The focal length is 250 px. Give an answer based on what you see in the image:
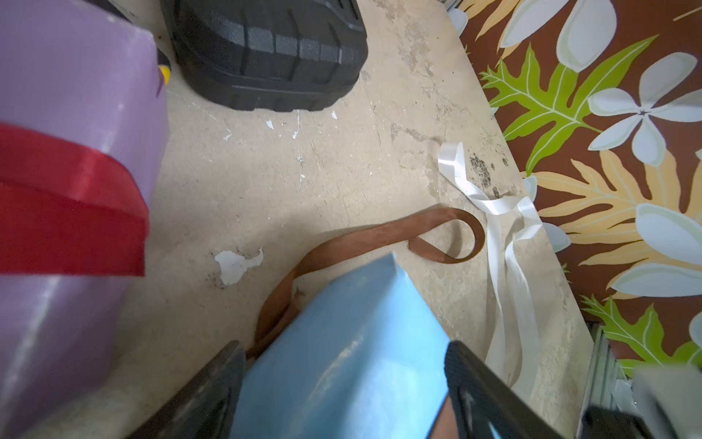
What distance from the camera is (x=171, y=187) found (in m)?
0.153

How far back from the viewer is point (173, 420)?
6.0 centimetres

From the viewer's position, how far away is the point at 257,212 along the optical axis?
18.0 centimetres

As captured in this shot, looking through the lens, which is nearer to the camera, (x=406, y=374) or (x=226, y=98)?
(x=406, y=374)

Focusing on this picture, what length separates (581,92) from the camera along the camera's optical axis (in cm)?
44.9

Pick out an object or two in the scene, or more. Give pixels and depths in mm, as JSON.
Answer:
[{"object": "lilac box", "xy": [67, 95], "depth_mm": 76}]

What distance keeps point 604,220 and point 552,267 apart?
13.9 cm

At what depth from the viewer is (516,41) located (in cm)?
49.9

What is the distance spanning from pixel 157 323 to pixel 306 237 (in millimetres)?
101

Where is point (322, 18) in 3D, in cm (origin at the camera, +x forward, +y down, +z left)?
(17.5, -13.3, 1.9)

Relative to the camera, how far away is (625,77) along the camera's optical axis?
1.333 ft

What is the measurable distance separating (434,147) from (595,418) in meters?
0.282

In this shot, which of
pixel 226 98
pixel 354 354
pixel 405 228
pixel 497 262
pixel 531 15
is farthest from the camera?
pixel 531 15

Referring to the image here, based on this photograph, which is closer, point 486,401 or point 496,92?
point 486,401

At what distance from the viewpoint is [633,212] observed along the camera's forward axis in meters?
0.439

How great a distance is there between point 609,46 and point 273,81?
0.575 metres

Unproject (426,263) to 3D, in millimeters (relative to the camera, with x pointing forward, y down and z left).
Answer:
(265, 46, -83)

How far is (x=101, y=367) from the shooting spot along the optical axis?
0.352 ft
